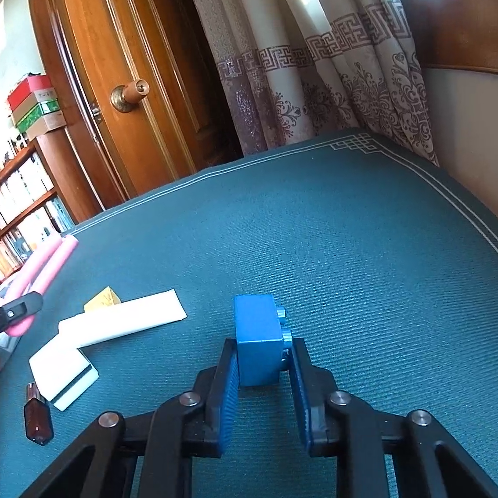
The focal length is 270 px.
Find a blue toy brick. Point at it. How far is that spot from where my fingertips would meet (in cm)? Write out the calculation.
Where the fingertips would meet: at (262, 352), depth: about 12.9 cm
Blue toy brick: at (258, 339), depth: about 10.6 cm
Forward = object depth - fingertip depth = 10.6 - 12.9 = -2.3 cm
Right of the fingertips: about -0.2 cm
Down from the fingertips: about -1.2 cm
Distance = sqrt(forward^2 + right^2 + down^2) = sqrt((-2.3)^2 + (-0.2)^2 + (-1.2)^2) = 2.6 cm
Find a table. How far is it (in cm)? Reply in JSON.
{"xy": [398, 258], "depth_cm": 17.3}
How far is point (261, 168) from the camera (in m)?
0.38
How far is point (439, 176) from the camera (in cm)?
23.7
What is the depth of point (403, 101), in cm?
24.0
